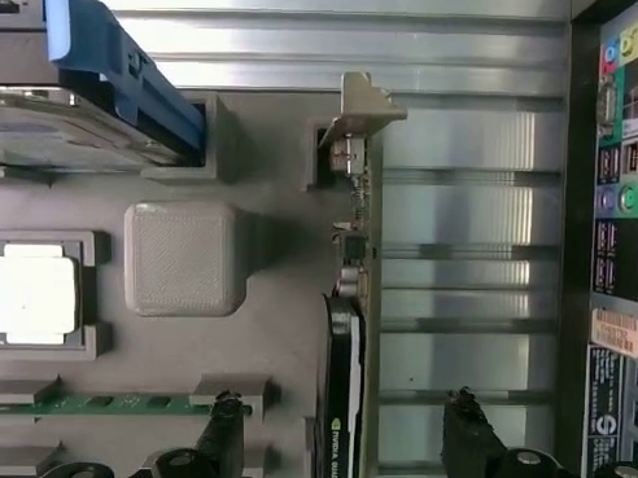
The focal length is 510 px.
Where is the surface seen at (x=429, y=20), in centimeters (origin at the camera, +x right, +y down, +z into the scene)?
(5.8, -11.4, 26.7)

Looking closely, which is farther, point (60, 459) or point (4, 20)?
point (60, 459)

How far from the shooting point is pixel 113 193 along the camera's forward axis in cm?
26.1

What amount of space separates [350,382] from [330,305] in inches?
1.22

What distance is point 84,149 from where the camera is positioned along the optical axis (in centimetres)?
18.7

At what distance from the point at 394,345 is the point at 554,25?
0.187 m

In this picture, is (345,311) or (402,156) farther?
(402,156)

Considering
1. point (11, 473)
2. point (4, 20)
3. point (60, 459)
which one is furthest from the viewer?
point (60, 459)

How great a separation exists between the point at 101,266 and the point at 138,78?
14.7 centimetres

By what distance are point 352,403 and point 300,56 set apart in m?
0.176

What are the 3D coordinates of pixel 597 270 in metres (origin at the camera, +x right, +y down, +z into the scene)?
(0.138, 0.015, 0.250)

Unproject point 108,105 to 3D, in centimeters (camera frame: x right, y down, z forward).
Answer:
(-5.4, -3.4, 13.1)

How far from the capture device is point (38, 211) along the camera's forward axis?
261 mm

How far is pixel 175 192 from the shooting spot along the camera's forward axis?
26.2cm

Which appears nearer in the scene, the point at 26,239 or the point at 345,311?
the point at 345,311

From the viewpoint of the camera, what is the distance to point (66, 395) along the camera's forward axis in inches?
10.13

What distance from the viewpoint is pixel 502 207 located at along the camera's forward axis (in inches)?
10.61

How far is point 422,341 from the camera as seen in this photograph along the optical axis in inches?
10.68

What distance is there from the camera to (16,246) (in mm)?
250

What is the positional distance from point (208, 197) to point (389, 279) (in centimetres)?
10.4

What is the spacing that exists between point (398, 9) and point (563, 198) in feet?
0.421

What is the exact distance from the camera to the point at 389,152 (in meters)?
0.269

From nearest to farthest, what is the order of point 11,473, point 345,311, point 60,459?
point 345,311
point 11,473
point 60,459
